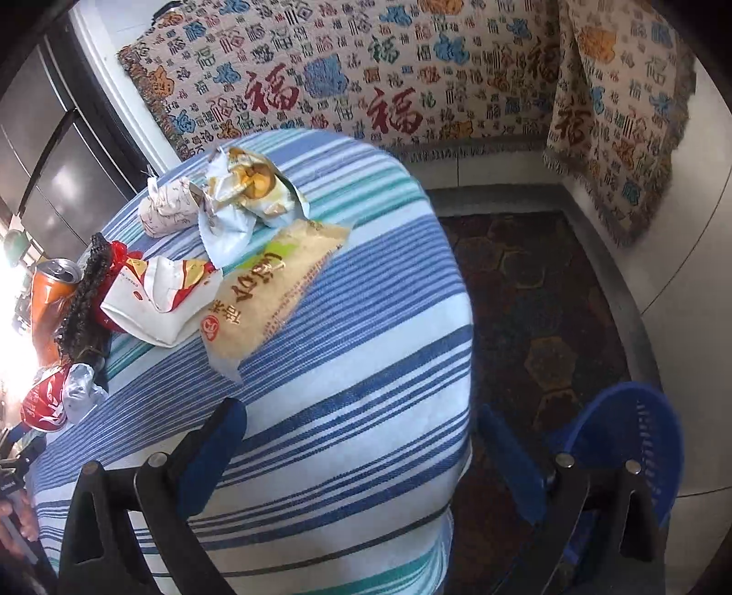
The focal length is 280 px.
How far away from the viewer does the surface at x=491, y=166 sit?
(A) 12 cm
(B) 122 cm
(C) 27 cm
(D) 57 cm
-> D
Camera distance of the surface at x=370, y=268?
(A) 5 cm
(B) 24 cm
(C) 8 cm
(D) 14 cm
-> D
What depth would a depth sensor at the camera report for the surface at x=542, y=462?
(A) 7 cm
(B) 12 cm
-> A
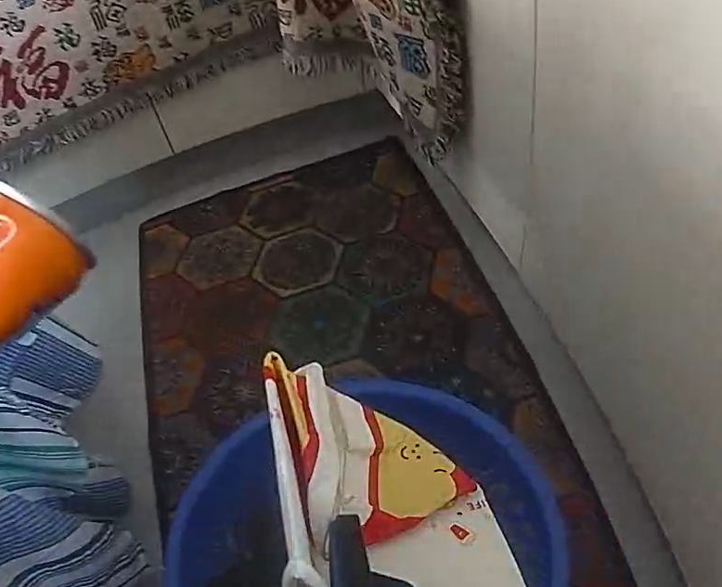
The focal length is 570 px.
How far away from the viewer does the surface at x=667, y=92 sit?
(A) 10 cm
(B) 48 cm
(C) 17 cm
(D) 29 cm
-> D
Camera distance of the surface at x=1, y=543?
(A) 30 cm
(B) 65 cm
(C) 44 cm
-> A
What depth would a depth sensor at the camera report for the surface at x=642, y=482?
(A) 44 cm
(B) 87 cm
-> A
